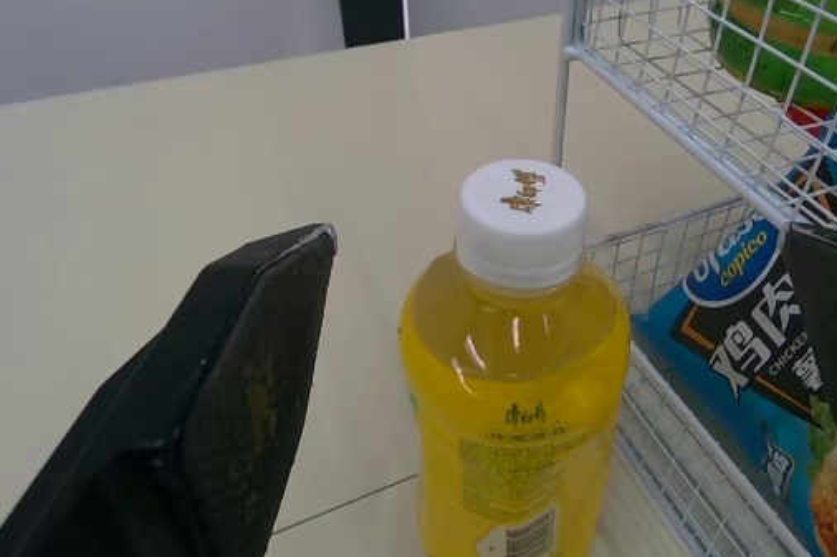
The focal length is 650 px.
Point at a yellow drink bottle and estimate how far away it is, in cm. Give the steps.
Pixel: (511, 397)
Opposite edges: (404, 368), (627, 368)
Span in the image = 627 - 404 = 223 px
Physical span ≈ 5.8 cm
Distance from the camera = focal length * physical span / span in the image = 650 * 5.8 / 223 = 16.9 cm
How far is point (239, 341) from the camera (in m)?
0.07
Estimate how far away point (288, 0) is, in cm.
66.9
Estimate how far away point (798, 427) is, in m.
0.21
